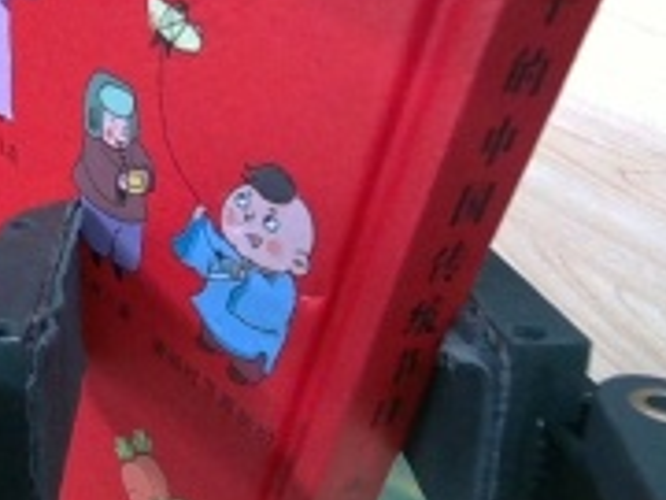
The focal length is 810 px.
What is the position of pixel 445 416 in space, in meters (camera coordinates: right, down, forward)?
(0.010, 0.015, 0.079)

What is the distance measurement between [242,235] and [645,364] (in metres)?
0.243

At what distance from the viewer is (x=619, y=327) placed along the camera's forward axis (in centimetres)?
29.9

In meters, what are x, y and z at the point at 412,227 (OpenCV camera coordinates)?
(0.006, -0.002, 0.065)

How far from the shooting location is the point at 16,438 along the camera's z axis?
65mm

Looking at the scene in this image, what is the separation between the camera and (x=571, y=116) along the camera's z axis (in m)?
0.365

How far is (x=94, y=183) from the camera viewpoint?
8.6 cm

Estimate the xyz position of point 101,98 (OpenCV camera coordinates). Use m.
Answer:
(-0.024, -0.016, 0.081)

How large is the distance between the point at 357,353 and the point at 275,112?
0.022m

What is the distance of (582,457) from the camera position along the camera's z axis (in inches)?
2.87

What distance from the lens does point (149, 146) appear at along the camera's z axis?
0.259ft

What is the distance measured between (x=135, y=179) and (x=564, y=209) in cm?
27.3

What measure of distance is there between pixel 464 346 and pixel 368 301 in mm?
13

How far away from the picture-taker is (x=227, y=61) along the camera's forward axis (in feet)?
0.231

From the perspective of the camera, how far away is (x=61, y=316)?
2.83 inches

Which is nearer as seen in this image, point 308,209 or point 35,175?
point 308,209

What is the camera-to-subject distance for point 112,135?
8.2cm

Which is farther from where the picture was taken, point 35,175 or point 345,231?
point 35,175

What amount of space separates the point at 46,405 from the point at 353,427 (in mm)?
28
